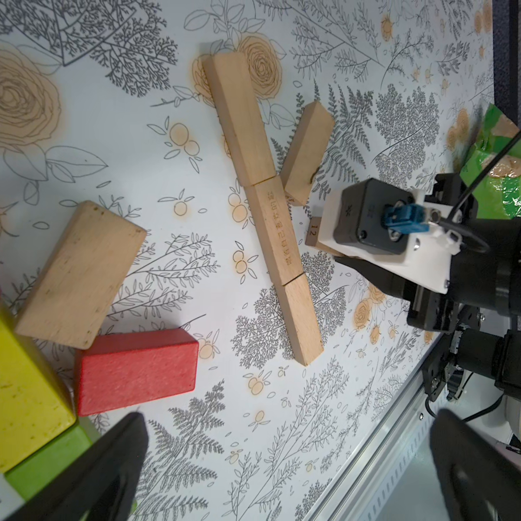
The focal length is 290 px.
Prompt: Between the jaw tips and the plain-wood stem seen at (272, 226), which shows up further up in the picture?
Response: the plain-wood stem seen at (272, 226)

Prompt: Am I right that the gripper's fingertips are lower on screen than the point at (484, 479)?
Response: no

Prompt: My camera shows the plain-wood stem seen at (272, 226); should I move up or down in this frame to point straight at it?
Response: up

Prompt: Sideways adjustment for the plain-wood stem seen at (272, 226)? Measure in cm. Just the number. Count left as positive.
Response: +0.8

